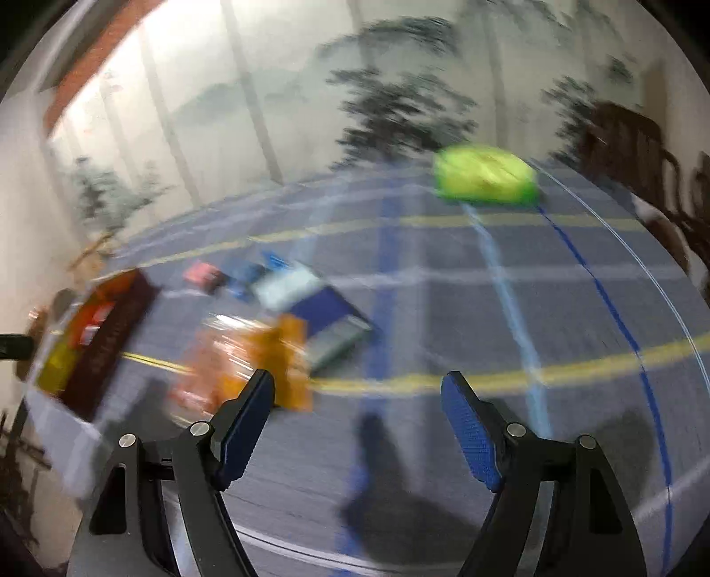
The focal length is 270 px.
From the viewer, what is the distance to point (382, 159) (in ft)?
3.199

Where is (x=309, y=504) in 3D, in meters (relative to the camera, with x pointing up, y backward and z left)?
(-0.112, -0.118, 0.025)

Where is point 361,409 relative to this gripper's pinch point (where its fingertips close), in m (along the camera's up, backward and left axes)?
(-0.030, -0.030, -0.002)

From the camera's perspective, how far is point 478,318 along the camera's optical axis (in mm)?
191

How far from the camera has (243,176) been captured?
3.589 feet

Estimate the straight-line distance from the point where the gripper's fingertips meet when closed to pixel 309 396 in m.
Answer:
0.061

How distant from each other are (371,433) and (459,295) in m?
0.130

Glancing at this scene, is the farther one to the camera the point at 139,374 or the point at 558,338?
the point at 139,374

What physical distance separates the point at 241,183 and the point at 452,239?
116.6 cm

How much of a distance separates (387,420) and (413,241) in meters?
0.195

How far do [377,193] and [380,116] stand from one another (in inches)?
26.98

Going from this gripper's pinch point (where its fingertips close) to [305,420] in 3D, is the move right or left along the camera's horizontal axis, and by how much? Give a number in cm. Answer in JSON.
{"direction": "left", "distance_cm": 3.3}

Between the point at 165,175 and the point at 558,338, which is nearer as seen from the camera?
the point at 558,338

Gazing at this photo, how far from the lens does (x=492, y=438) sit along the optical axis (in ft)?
0.218

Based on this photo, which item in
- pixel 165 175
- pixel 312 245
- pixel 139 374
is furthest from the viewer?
pixel 165 175

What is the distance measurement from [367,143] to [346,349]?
3.228 feet

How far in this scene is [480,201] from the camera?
0.321 metres

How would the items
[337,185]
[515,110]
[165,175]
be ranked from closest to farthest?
[337,185] → [515,110] → [165,175]

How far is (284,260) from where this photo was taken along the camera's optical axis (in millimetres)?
311

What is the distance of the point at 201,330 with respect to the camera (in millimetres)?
248

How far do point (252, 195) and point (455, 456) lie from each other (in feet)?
2.087

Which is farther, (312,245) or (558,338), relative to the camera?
(312,245)

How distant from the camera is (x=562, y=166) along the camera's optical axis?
1.396 feet

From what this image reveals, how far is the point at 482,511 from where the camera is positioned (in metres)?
0.097

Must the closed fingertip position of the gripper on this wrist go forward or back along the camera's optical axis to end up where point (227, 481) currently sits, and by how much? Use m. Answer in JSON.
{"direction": "back", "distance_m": 0.071}

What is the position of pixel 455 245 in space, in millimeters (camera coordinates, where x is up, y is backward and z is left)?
(57, -265, -103)

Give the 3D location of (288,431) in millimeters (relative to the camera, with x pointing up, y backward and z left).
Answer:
(-83, -156, 43)
